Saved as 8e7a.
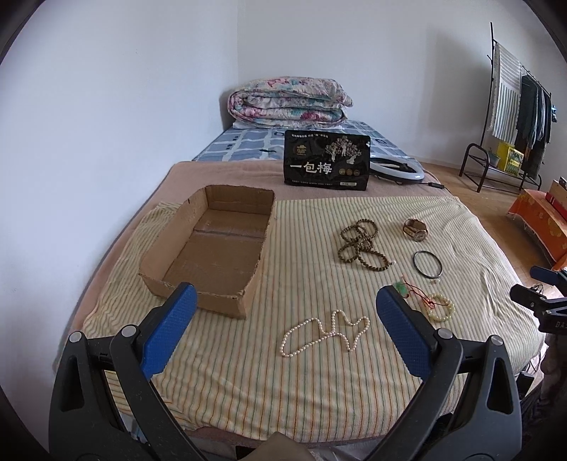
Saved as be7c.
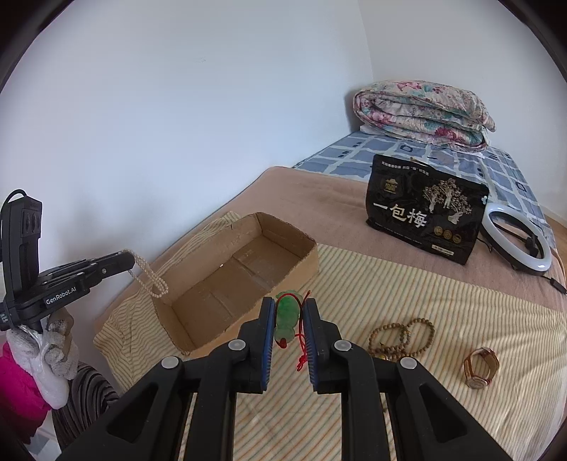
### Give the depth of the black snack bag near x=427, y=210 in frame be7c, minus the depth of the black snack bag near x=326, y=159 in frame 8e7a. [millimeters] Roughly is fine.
-230 millimeters

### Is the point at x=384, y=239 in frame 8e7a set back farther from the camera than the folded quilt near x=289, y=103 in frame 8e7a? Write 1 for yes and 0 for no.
0

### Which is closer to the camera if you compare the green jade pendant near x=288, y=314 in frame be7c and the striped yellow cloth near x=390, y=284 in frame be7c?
the green jade pendant

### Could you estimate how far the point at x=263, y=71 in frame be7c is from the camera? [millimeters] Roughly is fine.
roughly 533 millimeters

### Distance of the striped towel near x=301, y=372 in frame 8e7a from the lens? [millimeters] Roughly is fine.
roughly 223 millimeters

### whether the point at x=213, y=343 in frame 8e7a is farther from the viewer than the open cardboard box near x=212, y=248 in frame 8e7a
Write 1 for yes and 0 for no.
0

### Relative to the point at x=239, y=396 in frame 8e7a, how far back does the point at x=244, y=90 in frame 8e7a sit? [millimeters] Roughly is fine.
roughly 870 millimeters

